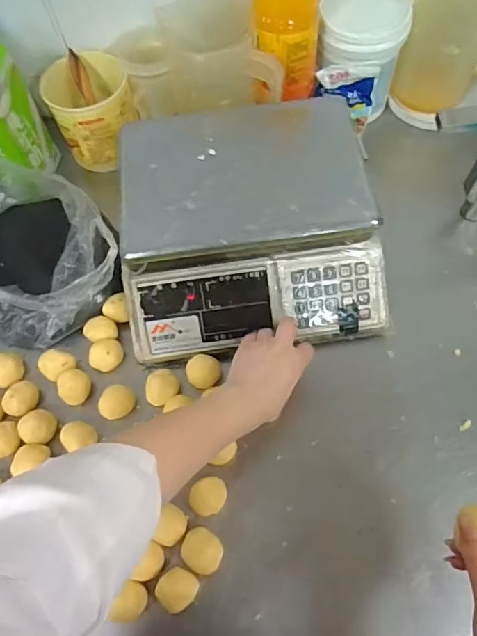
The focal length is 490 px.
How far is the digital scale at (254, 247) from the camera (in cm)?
64.8
